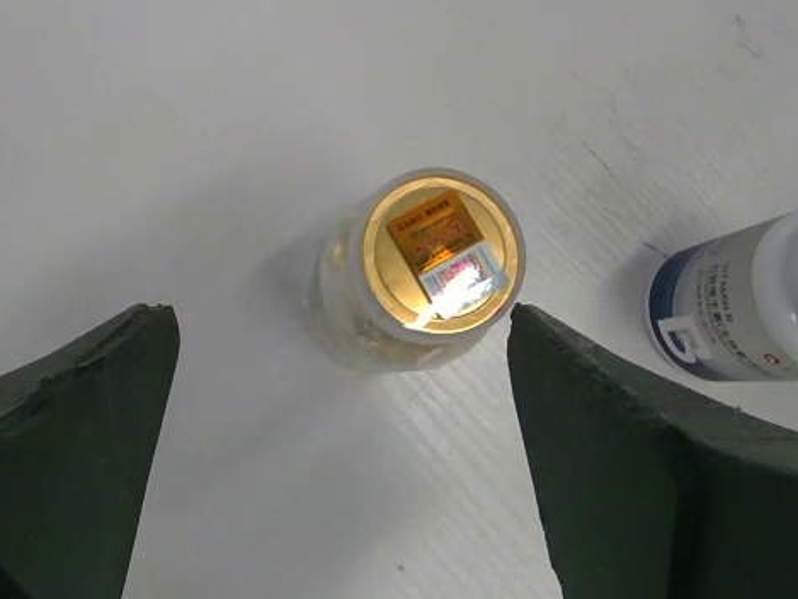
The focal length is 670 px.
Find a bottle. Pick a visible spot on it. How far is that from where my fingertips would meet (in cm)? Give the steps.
Where the fingertips would meet: pixel (338, 319), depth ≈ 14.9 cm
Bottle: pixel (773, 300), depth ≈ 18.5 cm
Ahead = object depth − fingertip depth = 18.5 − 14.9 = 3.6 cm
Right of the fingertips ≈ 12.2 cm
Down from the fingertips ≈ -0.1 cm
Straight-line distance = √(ahead² + right² + down²) = √(3.6² + 12.2² + (-0.1)²) = 12.7 cm
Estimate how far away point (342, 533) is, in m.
0.222
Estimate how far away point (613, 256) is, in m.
0.252
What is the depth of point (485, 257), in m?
0.148
